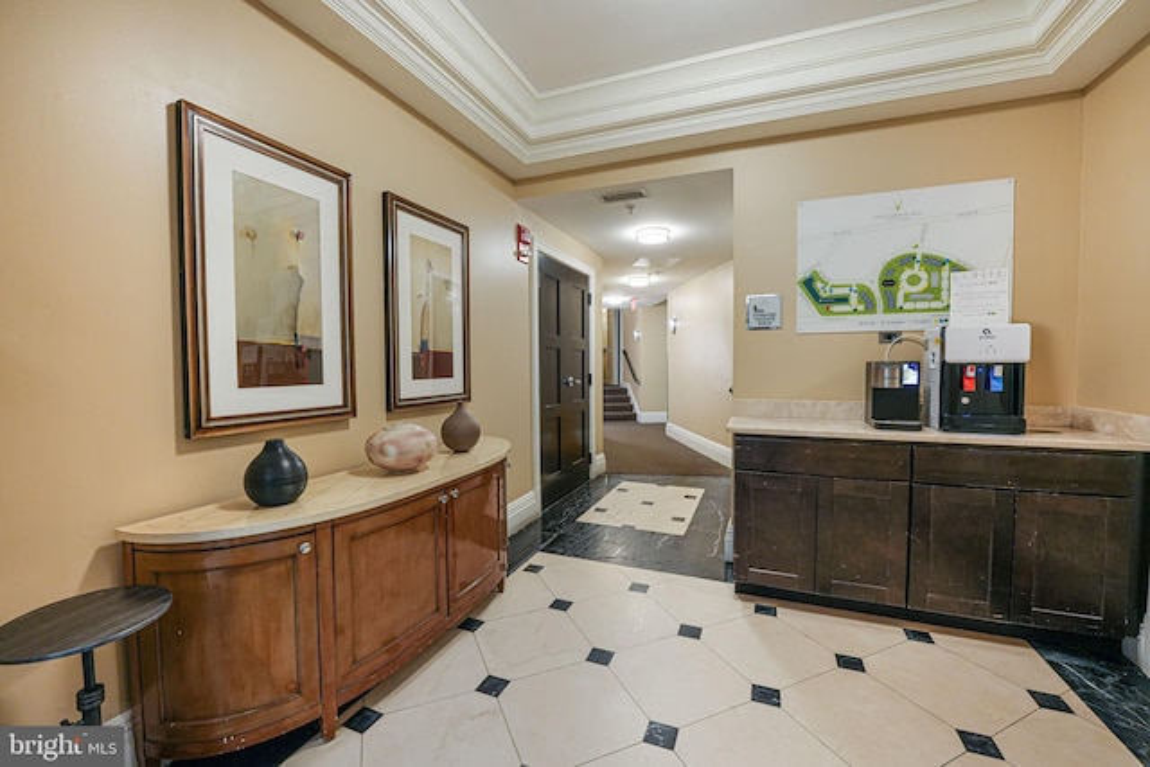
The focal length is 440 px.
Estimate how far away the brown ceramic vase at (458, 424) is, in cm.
236.1
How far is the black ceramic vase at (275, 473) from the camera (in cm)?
151.0
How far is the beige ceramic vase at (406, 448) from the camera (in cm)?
192.2
